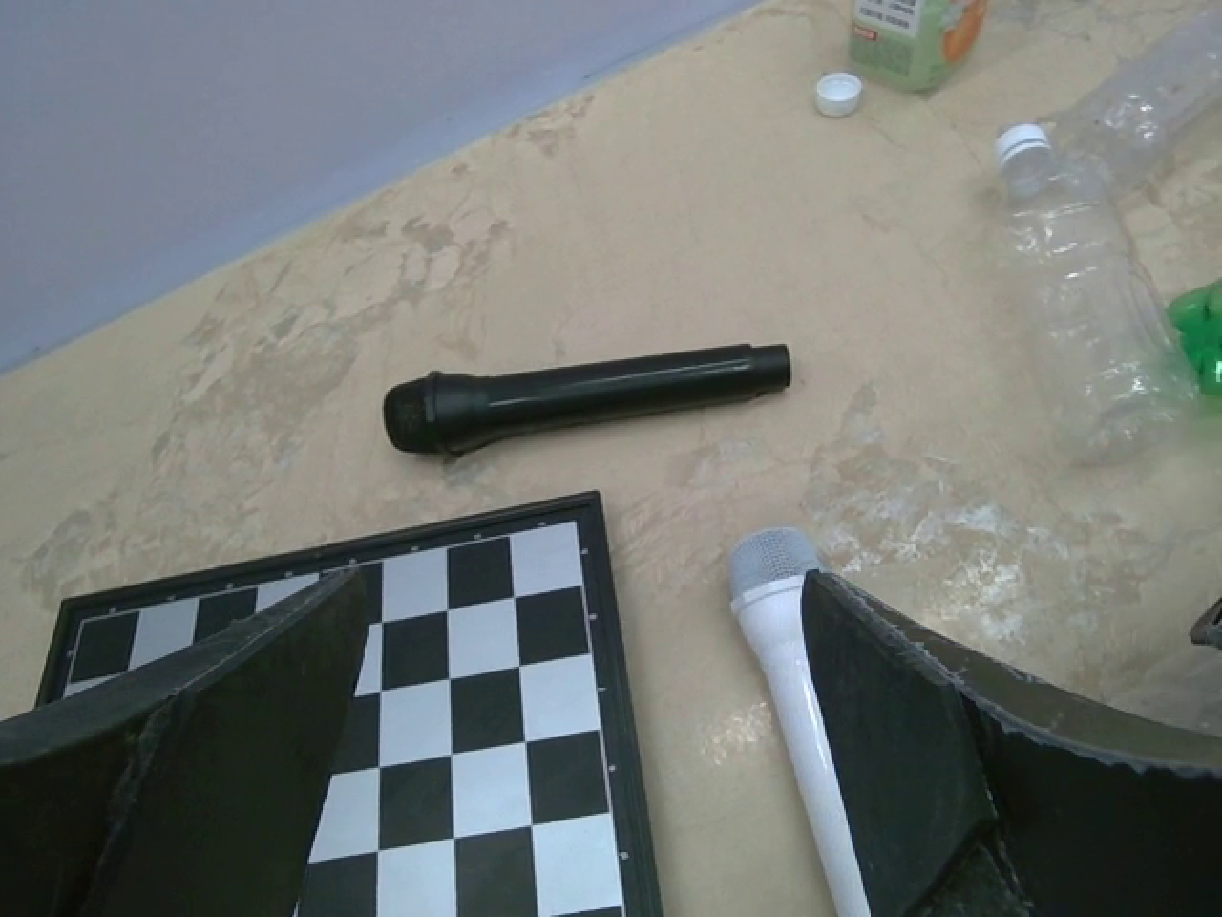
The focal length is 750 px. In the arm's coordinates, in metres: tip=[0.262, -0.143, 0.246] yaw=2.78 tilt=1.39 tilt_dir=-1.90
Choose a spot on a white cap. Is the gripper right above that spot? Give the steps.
White cap: pixel (1020, 138)
Spot straight below the gripper: (691, 774)
Offset right in the image ≈ 0.221 m
Offset up in the image ≈ 0.338 m
Image right, in the arm's axes = (cos(yaw), sin(yaw)) = (cos(2.78), sin(2.78)) = (-0.935, 0.354)
Image up, in the arm's axes = (-sin(yaw), cos(yaw)) = (-0.354, -0.935)
Move = offset right × image right + offset up × image up = 0.221 × (-0.935, 0.354) + 0.338 × (-0.354, -0.935) = (-0.326, -0.238) m
Target = tip + move = (0.262, -0.143) + (-0.326, -0.238) = (-0.064, -0.381) m
Length of the move = √((-0.326)² + (-0.238)²) = 0.404 m
Lined up (within 0.02 m)? 0.404 ≥ 0.02, so no
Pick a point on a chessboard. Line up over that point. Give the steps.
Chessboard: pixel (485, 797)
Spot straight below the gripper: (691, 774)
Offset right in the image ≈ -0.090 m
Offset up in the image ≈ -0.010 m
Image right, in the arm's axes = (cos(yaw), sin(yaw)) = (cos(2.78), sin(2.78)) = (-0.935, 0.354)
Image up, in the arm's axes = (-sin(yaw), cos(yaw)) = (-0.354, -0.935)
Move = offset right × image right + offset up × image up = -0.090 × (-0.935, 0.354) + (-0.010) × (-0.354, -0.935) = (0.088, -0.023) m
Target = tip + move = (0.262, -0.143) + (0.088, -0.023) = (0.350, -0.166) m
Length of the move = √(0.088² + (-0.023)²) = 0.091 m
Lined up to begin with (within 0.02 m)? 0.091 ≥ 0.02, so no
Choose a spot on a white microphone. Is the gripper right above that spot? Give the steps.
White microphone: pixel (770, 562)
Spot straight below the gripper: (691, 774)
Offset right in the image ≈ 0.044 m
Offset up in the image ≈ 0.081 m
Image right, in the arm's axes = (cos(yaw), sin(yaw)) = (cos(2.78), sin(2.78)) = (-0.935, 0.354)
Image up, in the arm's axes = (-sin(yaw), cos(yaw)) = (-0.354, -0.935)
Move = offset right × image right + offset up × image up = 0.044 × (-0.935, 0.354) + 0.081 × (-0.354, -0.935) = (-0.070, -0.060) m
Target = tip + move = (0.262, -0.143) + (-0.070, -0.060) = (0.192, -0.203) m
Length of the move = √((-0.070)² + (-0.060)²) = 0.092 m
Lined up (within 0.02 m)? 0.092 ≥ 0.02, so no
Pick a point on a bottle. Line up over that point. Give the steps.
Bottle: pixel (1110, 362)
Spot straight below the gripper: (691, 774)
Offset right in the image ≈ 0.226 m
Offset up in the image ≈ 0.182 m
Image right, in the arm's axes = (cos(yaw), sin(yaw)) = (cos(2.78), sin(2.78)) = (-0.935, 0.354)
Image up, in the arm's axes = (-sin(yaw), cos(yaw)) = (-0.354, -0.935)
Move = offset right × image right + offset up × image up = 0.226 × (-0.935, 0.354) + 0.182 × (-0.354, -0.935) = (-0.276, -0.090) m
Target = tip + move = (0.262, -0.143) + (-0.276, -0.090) = (-0.014, -0.233) m
Length of the move = √((-0.276)² + (-0.090)²) = 0.290 m
Lined up to begin with (within 0.02 m)? 0.290 ≥ 0.02, so no
